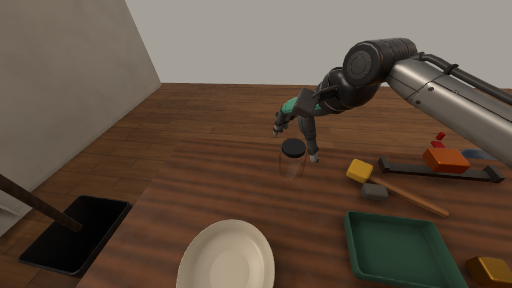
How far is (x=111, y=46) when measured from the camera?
89.65 inches

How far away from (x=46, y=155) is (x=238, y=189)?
7.422 feet

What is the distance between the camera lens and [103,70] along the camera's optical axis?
220.2cm

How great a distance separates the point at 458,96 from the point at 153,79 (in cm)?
357.8

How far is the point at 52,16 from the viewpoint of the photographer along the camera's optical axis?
170.6 cm

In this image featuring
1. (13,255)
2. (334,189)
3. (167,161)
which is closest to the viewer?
(334,189)

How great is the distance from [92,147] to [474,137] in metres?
2.81

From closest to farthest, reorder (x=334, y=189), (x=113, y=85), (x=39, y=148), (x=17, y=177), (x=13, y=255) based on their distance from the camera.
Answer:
(x=334, y=189) < (x=13, y=255) < (x=17, y=177) < (x=39, y=148) < (x=113, y=85)

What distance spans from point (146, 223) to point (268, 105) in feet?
7.04

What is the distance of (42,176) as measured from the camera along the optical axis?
1720 mm

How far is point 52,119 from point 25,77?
0.39 m

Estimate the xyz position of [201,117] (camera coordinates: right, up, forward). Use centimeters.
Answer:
(-72.1, 35.0, 237.4)

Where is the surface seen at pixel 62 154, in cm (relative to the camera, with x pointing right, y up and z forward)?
(-200.6, -10.9, 186.1)

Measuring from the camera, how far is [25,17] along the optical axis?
153.7 cm

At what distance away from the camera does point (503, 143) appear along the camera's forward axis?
0.14m

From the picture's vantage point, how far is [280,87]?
2859 millimetres

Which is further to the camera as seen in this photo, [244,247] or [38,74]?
[38,74]

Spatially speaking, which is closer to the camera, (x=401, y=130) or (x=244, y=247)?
(x=244, y=247)

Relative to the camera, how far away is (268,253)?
1.423 feet

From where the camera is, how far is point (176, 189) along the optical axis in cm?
63.7

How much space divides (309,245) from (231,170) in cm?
35.6

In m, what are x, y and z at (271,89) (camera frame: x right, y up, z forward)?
(0.244, 0.859, 2.829)

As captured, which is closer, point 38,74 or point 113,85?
point 38,74
